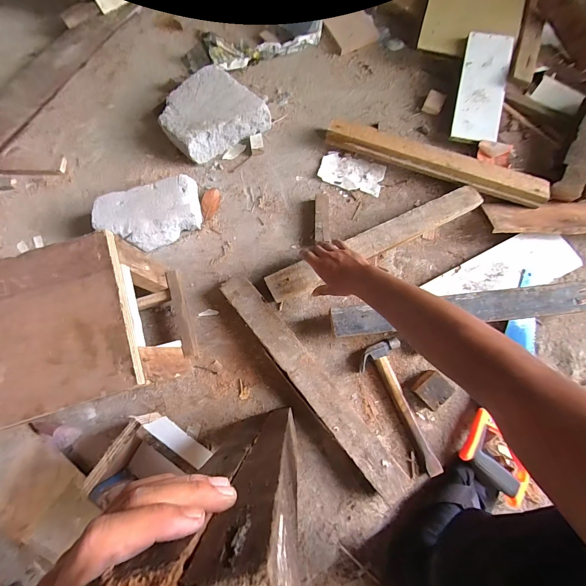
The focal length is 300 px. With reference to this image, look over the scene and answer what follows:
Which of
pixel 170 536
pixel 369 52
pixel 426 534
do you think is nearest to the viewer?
pixel 170 536

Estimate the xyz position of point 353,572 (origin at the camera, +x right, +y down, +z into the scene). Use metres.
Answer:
(0.111, 0.510, 0.557)

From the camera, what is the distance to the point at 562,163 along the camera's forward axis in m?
0.667

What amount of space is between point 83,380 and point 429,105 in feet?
2.969

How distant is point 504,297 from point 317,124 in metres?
0.570

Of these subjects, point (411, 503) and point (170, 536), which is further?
point (411, 503)

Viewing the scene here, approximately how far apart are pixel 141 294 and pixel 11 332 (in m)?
0.208

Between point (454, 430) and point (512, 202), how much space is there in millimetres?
504

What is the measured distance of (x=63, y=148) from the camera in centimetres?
72.4

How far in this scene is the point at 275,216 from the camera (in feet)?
2.264

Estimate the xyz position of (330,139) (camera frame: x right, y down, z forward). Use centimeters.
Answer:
(8.5, -35.5, 70.4)

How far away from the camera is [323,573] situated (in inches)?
21.54

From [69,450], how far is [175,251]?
0.433 metres

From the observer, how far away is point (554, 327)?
0.622 meters

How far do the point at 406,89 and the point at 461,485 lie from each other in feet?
2.898

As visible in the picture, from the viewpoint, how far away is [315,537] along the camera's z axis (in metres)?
0.542

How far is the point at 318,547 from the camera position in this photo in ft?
1.775

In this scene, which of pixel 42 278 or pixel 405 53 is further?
pixel 405 53

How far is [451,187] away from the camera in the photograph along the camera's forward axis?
686mm

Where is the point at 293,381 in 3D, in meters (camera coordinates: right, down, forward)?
(0.001, 0.166, 0.570)

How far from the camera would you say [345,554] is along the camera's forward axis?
554 millimetres

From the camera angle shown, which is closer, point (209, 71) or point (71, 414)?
point (71, 414)

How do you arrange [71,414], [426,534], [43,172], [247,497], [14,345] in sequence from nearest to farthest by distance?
[247,497] < [14,345] < [426,534] < [71,414] < [43,172]
